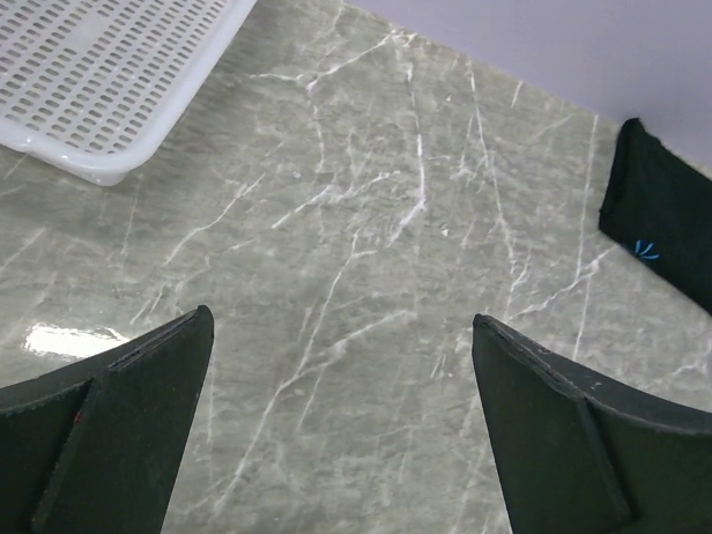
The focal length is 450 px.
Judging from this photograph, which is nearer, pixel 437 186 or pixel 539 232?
pixel 437 186

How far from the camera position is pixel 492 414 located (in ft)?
0.415

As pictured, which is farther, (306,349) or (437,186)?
(437,186)

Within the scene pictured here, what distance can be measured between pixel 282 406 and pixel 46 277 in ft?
0.696

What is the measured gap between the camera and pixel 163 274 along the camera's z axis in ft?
1.256

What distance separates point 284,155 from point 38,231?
0.744 ft

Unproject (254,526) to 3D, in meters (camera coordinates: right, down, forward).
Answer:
(-0.078, 0.201, 0.348)

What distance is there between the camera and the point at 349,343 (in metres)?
0.427

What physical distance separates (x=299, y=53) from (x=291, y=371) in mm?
358

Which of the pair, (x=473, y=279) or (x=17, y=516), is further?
(x=473, y=279)

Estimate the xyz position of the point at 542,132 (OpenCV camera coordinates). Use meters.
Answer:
(0.266, -0.192, 0.641)

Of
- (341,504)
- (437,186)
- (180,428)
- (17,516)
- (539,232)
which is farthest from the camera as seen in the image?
(539,232)

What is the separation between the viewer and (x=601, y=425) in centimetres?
7.1

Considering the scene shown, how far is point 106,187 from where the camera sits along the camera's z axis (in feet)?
1.273

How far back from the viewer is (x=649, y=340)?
1.923ft

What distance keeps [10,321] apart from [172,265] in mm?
120

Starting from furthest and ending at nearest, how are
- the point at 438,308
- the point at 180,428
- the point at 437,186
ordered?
the point at 437,186 → the point at 438,308 → the point at 180,428

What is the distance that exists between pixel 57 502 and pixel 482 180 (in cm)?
55.1

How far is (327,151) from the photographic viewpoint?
1.602 feet

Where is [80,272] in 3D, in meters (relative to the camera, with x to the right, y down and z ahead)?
(-0.220, 0.004, 0.359)

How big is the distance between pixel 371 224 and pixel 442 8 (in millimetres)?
318

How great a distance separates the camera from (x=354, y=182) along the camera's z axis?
0.488 meters

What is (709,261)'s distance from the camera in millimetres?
646
